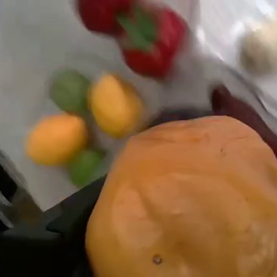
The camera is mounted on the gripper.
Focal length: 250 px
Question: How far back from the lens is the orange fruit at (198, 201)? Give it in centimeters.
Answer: 6.0 cm.

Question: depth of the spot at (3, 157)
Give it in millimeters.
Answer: 404 mm.

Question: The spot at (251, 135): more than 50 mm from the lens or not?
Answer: Yep.

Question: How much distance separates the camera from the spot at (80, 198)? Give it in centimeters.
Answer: 8.1 cm.

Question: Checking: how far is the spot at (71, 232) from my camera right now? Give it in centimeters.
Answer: 6.6 cm.

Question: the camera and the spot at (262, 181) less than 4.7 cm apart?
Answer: Nope.

